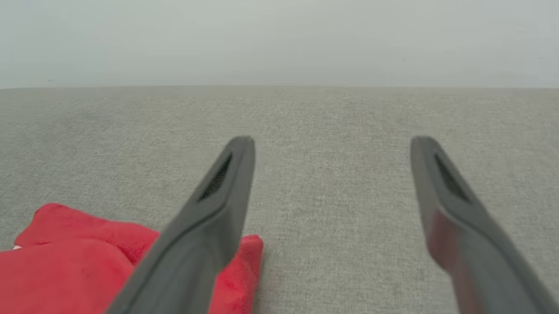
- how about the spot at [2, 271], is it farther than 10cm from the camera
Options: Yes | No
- Yes
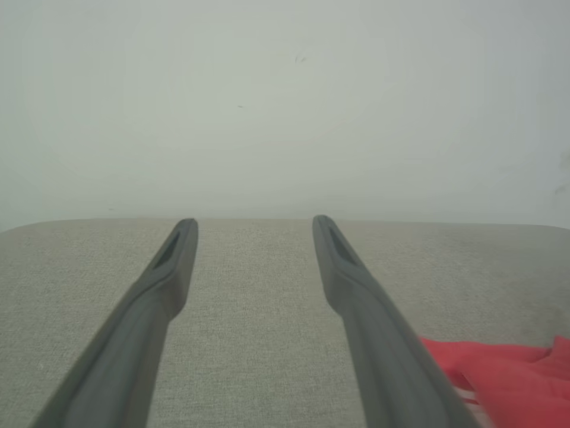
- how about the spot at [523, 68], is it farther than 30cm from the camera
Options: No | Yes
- Yes
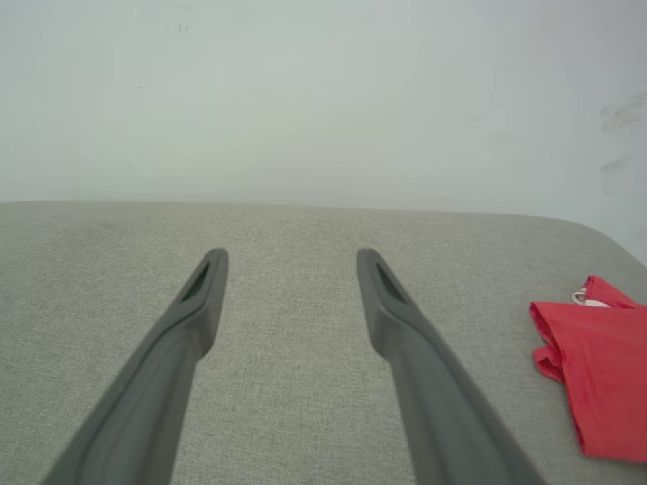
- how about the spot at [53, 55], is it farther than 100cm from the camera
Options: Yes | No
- No
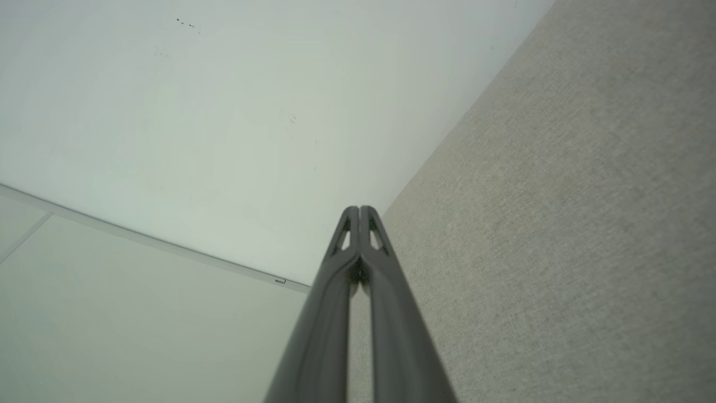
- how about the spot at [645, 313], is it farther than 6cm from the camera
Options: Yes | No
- Yes
